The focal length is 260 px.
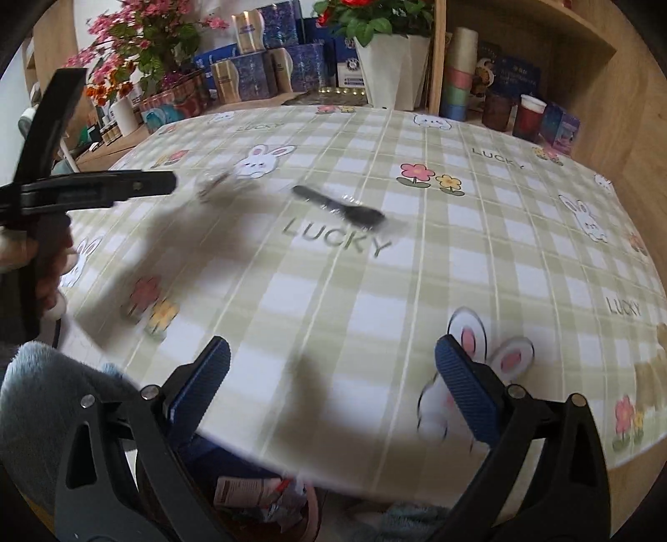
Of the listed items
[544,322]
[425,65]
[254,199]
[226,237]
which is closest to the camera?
[544,322]

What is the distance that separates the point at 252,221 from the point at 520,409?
245mm

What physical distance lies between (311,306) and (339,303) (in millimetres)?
20

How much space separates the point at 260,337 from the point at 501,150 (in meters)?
0.45

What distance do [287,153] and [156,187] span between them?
205 millimetres

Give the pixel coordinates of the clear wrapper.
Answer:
(213, 183)

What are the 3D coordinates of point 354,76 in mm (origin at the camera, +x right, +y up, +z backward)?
(64, 592, -631)

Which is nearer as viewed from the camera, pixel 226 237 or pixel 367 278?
pixel 367 278

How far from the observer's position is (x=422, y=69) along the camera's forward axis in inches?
16.19

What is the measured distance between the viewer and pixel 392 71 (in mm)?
412

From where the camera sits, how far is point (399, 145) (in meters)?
0.33

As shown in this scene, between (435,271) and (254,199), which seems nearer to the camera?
(435,271)

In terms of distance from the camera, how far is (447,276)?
0.611ft

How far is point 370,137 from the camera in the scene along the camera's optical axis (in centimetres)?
34.3

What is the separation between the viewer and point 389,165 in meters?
0.29

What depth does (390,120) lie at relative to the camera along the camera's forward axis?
0.39m

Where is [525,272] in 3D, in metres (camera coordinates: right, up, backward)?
(0.170, -0.004, -0.182)

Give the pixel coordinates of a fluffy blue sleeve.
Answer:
(50,396)

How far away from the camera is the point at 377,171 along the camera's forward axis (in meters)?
0.28
